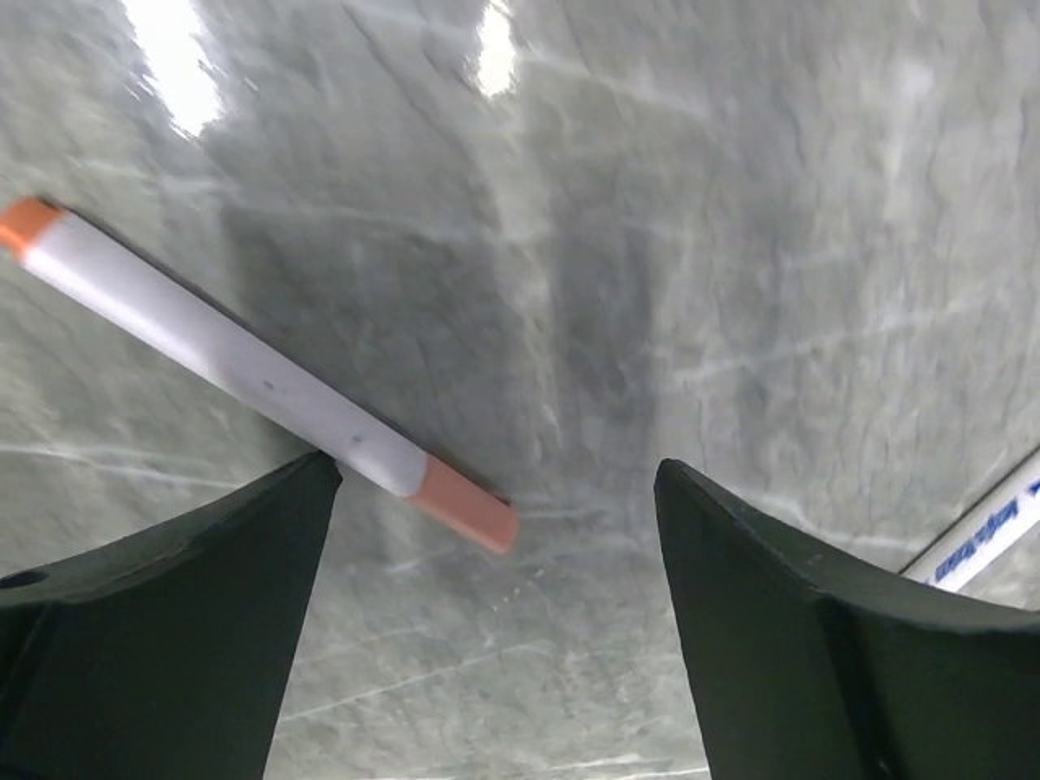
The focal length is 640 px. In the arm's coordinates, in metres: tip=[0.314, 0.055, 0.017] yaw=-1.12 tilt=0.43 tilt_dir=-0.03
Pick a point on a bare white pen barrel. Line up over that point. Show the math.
Bare white pen barrel: pixel (59, 247)
Where the gripper would land: (486, 448)
Gap right in the picture ≈ -0.078 m
Gap up in the picture ≈ 0.055 m
Picture right, in the arm's axes = (cos(yaw), sin(yaw)) = (cos(-1.12), sin(-1.12)) = (0.436, -0.900)
Picture up, in the arm's axes = (-sin(yaw), cos(yaw)) = (0.900, 0.436)
Move = gap right · picture right + gap up · picture up = -0.078 · (0.436, -0.900) + 0.055 · (0.900, 0.436) = (0.015, 0.094) m
New position = tip + move = (0.314, 0.055) + (0.015, 0.094) = (0.329, 0.149) m
Distance to move = √(0.015² + 0.094²) = 0.095 m
Lined up already (within 0.02 m)? 0.095 ≥ 0.02, so no
